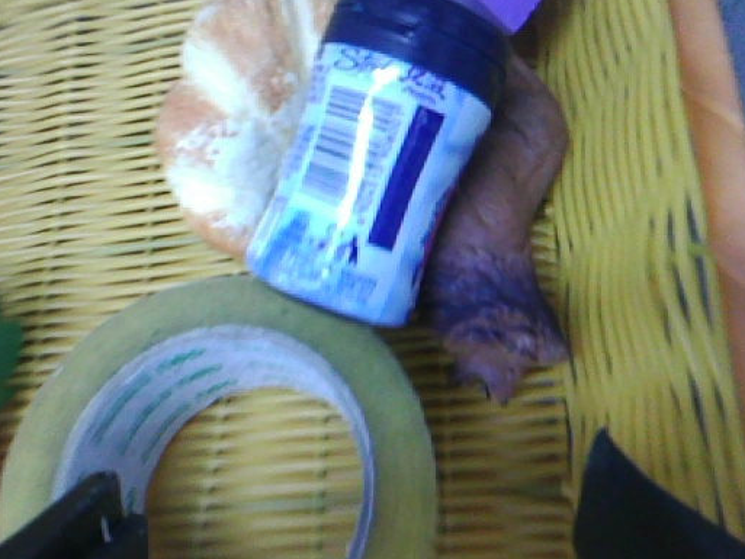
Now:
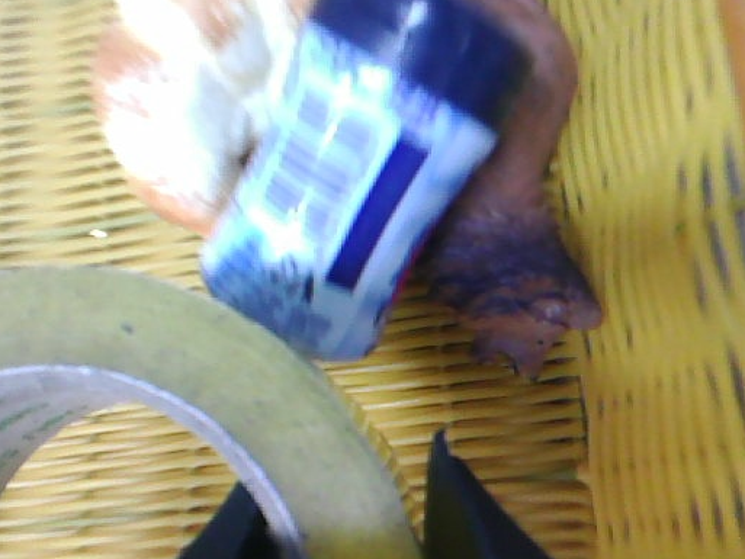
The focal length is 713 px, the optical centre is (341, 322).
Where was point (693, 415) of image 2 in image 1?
[657, 432]
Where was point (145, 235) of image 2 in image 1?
[183, 256]
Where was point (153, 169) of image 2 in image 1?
[199, 198]
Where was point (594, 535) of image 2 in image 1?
hidden
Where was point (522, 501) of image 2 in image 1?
[508, 510]
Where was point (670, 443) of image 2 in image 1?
[637, 457]
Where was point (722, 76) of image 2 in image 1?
[687, 142]
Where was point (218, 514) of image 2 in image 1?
on the gripper
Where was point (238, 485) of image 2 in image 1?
on the gripper
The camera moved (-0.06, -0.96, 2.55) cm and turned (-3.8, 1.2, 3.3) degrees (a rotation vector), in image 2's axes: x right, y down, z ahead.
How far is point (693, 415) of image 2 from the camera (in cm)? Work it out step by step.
In image 1: (657, 432)
Lens distortion: small
Corrected for the turn = (657, 432) rotated by (3.8, -1.2, -3.3) degrees = (641, 366)
Shift in x = 641 - 693 = -52 px
Pixels from centre = 641 - 341 = 300 px
Depth = (focal length * move right - pixels from centre * move ahead) / shift = (713 * (-0.06) - 300 * 2.55) / (-52) = (-42.78 - 765) / (-52) = -807.78 / (-52) = 15.5 cm
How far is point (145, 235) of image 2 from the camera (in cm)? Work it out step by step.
In image 1: (183, 256)
Lens distortion: small
Corrected for the turn = (183, 256) rotated by (3.8, -1.2, -3.3) degrees = (161, 217)
Shift in y = 217 - 235 = -18 px
Pixels from centre = 217 - 322 = -105 px
Depth = (focal length * move down - pixels from centre * move ahead) / shift = (713 * (-0.96) - (-105) * 2.55) / (-18) = (-684.48 - (-267.75)) / (-18) = -416.73 / (-18) = 23.2 cm
